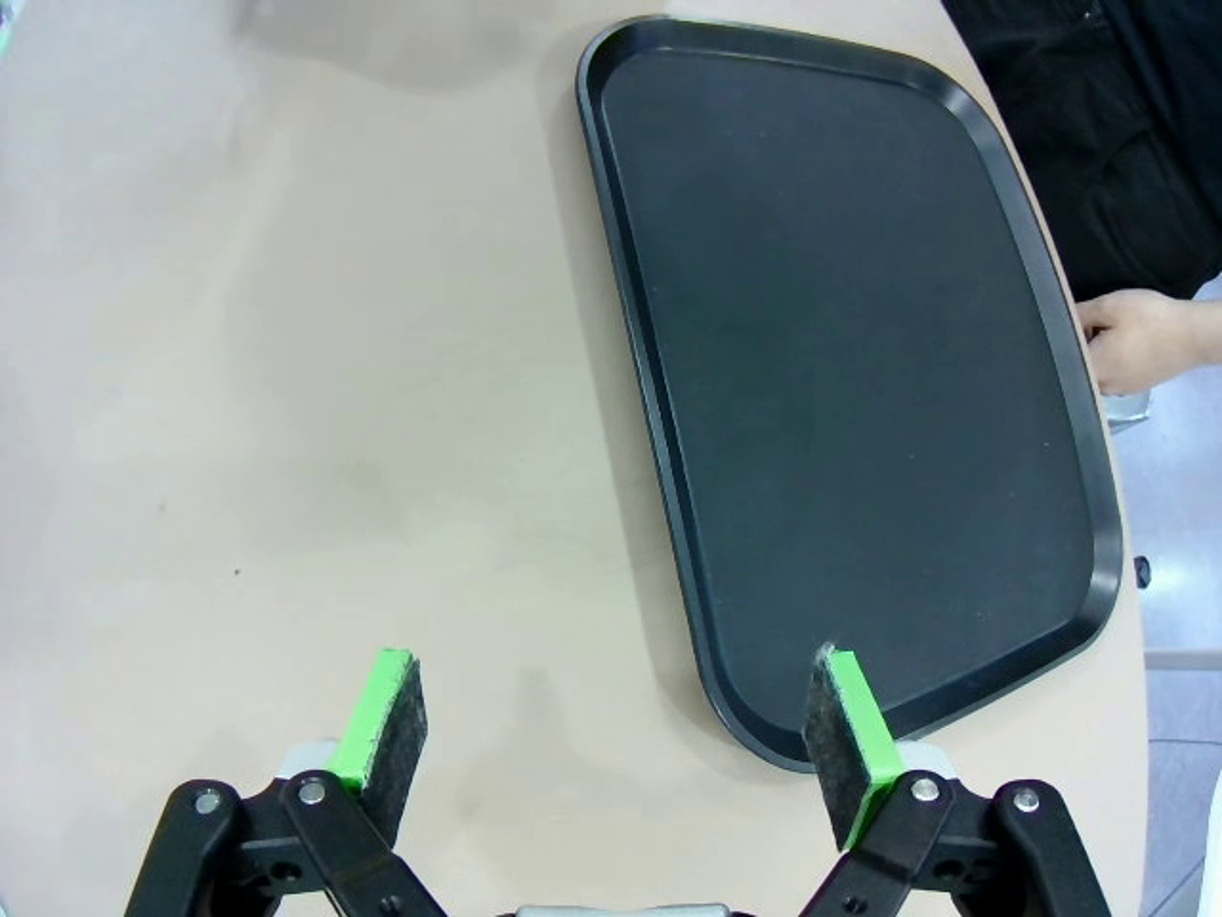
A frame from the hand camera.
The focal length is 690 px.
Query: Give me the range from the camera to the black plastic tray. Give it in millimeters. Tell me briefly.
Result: The depth is 285 millimeters.
